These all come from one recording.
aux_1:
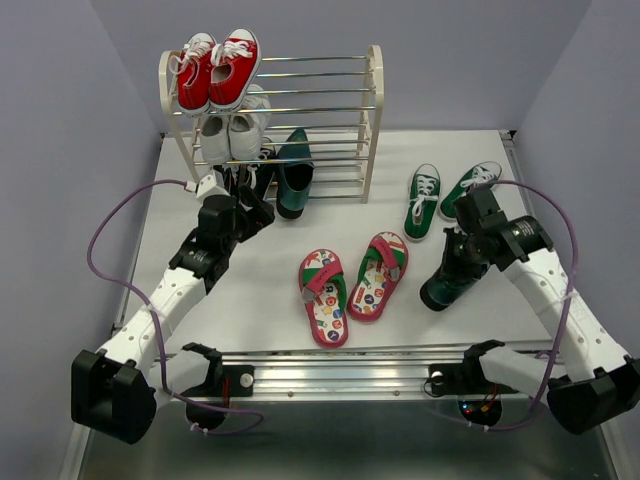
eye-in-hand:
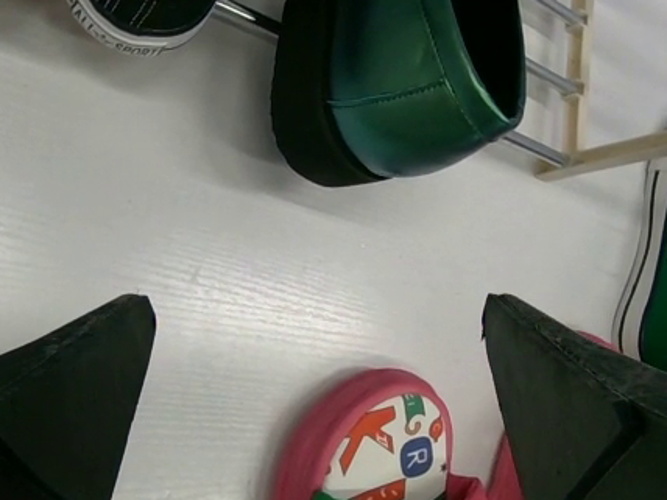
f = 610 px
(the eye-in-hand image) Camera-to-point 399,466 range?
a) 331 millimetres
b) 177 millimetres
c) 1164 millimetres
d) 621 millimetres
a
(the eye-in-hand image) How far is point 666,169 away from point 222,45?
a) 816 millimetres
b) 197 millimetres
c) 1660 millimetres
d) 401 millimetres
d
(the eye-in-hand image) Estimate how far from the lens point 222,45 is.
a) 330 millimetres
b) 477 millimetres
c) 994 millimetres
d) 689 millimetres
a
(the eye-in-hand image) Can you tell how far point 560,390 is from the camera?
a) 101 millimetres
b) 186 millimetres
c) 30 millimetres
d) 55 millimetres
a
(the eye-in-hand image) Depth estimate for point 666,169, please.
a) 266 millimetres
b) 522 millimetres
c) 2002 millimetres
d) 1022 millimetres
b
